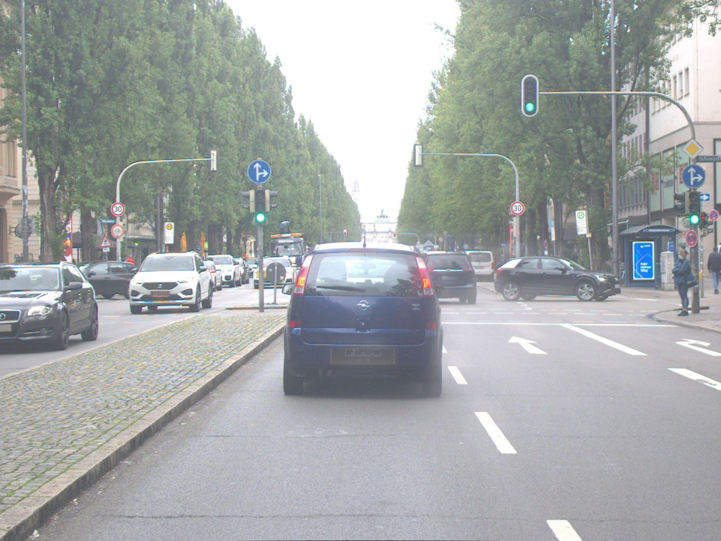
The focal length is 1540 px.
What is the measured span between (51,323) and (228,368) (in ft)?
23.3

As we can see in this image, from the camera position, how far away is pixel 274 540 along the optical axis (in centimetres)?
813

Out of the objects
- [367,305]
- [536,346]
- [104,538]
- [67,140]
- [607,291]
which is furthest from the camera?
[67,140]

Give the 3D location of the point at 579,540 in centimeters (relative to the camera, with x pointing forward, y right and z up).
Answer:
(820, 116, -142)

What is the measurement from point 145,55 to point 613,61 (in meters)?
22.9

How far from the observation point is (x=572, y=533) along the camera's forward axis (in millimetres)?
8344

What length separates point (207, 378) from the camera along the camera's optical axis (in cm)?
1683

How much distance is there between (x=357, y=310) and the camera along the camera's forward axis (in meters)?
15.3

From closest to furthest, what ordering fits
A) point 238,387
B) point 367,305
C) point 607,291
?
1. point 367,305
2. point 238,387
3. point 607,291

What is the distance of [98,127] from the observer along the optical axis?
76172mm

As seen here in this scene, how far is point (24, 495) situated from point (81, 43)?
67.7 metres

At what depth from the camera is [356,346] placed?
15.4 metres

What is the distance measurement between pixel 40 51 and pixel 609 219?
2816cm

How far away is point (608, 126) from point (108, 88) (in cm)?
2449

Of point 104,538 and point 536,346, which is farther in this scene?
point 536,346

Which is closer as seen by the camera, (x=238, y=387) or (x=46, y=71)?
(x=238, y=387)

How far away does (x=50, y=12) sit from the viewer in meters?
74.1

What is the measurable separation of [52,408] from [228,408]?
1862 mm

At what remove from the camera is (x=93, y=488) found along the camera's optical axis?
9443 millimetres

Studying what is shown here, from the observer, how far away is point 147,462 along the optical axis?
35.8 ft

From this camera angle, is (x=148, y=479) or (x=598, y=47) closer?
(x=148, y=479)

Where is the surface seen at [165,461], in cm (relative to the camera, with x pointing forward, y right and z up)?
(1096, -139, -134)

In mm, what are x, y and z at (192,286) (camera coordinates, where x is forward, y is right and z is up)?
(41609, -4529, -416)
